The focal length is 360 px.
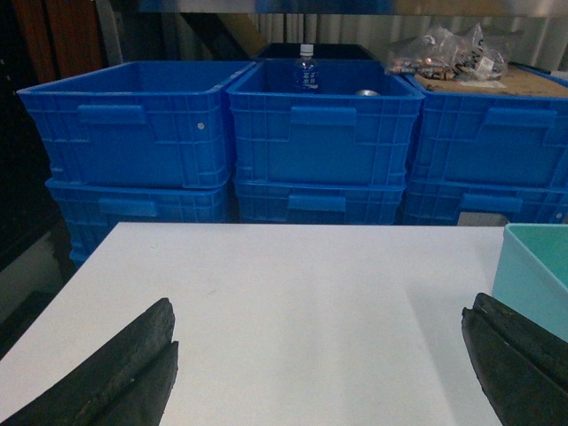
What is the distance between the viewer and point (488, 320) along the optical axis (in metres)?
0.091

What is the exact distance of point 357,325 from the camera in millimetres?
426

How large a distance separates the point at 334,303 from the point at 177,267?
0.759 feet

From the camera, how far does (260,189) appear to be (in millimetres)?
654

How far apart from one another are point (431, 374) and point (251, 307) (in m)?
0.217

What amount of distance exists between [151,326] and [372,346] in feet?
1.158

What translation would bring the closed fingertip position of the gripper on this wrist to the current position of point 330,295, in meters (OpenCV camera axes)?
(0.040, 0.073, 0.373)

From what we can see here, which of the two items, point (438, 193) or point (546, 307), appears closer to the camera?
point (546, 307)

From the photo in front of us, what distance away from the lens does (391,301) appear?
0.462m

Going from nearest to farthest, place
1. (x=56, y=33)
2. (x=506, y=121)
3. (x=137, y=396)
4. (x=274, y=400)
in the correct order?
(x=137, y=396), (x=274, y=400), (x=506, y=121), (x=56, y=33)

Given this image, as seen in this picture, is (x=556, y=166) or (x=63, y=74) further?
(x=63, y=74)

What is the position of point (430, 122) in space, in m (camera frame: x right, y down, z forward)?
(0.236, -0.172, 0.618)

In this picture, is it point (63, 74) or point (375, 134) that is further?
point (63, 74)

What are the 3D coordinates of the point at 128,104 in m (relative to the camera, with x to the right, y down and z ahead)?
(-0.249, -0.178, 0.541)

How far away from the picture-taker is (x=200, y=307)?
17.80 inches

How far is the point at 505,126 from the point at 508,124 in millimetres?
18

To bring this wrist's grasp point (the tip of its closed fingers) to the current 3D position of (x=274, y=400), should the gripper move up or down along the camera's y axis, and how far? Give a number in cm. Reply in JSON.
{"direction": "down", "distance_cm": 14.8}

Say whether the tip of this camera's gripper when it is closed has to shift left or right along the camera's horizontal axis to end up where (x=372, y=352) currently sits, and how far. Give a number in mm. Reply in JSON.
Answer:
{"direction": "right", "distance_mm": 77}

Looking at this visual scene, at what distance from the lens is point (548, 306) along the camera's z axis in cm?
34.0

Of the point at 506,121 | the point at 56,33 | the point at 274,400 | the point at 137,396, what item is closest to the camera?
the point at 137,396

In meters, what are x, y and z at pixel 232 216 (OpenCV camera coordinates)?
(-0.119, -0.012, 0.704)

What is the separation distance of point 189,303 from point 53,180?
0.389m

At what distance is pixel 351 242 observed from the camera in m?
0.578

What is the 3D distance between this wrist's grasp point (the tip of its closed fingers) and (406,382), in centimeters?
31.1

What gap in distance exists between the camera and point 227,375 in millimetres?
365

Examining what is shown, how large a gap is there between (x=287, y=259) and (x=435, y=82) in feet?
1.622

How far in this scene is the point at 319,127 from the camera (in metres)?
0.589
